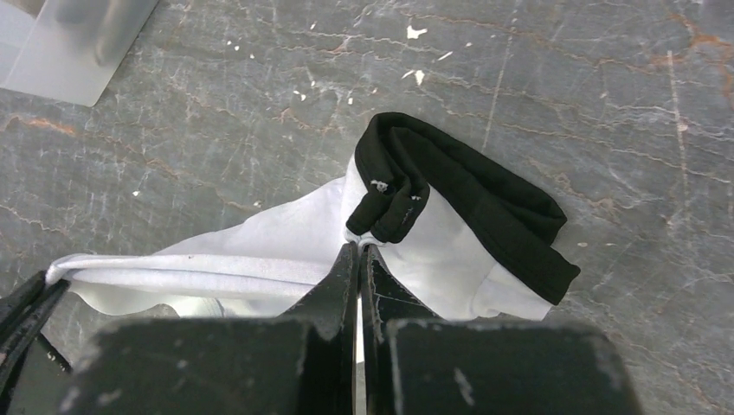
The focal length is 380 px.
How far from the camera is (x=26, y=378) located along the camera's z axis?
32.2cm

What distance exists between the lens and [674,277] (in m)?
0.174

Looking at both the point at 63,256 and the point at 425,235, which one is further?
the point at 63,256

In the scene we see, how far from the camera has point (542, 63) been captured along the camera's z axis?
0.188 m

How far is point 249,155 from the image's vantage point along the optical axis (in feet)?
0.802

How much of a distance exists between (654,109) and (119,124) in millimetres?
338

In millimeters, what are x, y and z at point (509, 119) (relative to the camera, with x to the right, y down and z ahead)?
(75, -46, 194)

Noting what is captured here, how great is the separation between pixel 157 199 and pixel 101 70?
0.104 m

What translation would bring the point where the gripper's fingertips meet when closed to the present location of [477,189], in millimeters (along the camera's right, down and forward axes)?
(58, -26, 38)

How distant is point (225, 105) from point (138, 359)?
0.243m

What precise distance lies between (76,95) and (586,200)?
0.345 m

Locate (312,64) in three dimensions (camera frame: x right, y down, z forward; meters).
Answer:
(-0.032, -0.088, 0.228)

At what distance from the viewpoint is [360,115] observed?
8.65 inches

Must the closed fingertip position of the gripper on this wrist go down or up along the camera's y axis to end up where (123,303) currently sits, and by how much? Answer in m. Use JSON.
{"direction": "down", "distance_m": 0.034}

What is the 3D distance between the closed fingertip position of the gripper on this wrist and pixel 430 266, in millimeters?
54

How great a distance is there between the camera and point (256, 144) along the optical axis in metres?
0.242

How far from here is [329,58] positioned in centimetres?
22.5

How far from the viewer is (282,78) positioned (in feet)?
0.771

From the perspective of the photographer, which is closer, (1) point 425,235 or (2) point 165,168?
(1) point 425,235

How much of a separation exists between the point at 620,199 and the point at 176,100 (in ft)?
0.915

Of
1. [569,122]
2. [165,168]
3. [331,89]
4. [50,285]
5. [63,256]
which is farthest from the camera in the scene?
[63,256]

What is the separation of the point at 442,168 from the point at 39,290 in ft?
0.612

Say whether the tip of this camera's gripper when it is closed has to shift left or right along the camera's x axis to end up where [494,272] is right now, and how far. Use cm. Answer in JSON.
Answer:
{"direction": "right", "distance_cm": 6.6}

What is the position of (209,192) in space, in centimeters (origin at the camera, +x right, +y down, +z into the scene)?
(-10.7, -1.1, 25.6)

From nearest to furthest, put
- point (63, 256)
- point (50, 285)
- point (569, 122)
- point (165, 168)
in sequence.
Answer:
point (50, 285) → point (569, 122) → point (165, 168) → point (63, 256)

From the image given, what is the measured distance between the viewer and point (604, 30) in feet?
0.588
